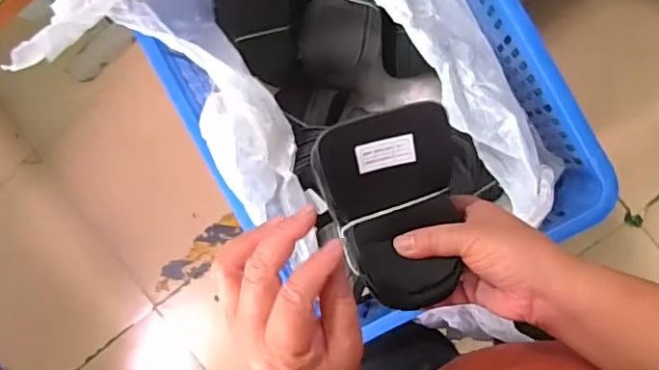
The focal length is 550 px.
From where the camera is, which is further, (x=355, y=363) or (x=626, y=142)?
(x=626, y=142)

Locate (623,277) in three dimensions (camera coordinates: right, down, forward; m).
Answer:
(0.182, 0.057, 0.341)

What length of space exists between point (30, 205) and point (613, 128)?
4.694ft

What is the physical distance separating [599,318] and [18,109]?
1.406 m

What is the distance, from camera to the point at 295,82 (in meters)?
0.845

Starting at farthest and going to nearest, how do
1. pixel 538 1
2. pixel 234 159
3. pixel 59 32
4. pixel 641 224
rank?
pixel 538 1 → pixel 641 224 → pixel 234 159 → pixel 59 32

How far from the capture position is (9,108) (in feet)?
4.475

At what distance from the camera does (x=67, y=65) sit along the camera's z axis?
4.246 ft

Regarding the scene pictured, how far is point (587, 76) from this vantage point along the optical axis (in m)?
1.238

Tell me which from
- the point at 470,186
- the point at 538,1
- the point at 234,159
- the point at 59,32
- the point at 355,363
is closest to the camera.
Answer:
the point at 355,363

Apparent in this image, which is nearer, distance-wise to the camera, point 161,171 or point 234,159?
point 234,159

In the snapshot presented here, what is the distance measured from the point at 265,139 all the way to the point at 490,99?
0.278 metres

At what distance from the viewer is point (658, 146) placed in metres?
1.174

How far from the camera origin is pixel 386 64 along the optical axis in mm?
846

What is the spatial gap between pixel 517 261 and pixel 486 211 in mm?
65

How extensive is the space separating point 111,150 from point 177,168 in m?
0.181

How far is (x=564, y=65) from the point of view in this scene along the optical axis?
4.173 feet

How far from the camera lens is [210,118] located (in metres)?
0.689

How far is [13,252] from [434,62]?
1.301 meters

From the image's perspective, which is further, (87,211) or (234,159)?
(87,211)

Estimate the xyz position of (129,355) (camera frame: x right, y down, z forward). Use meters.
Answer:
(-0.521, 0.443, 1.441)

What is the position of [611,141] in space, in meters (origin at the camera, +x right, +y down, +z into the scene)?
(0.629, -0.098, 1.234)

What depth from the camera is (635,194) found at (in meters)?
1.199
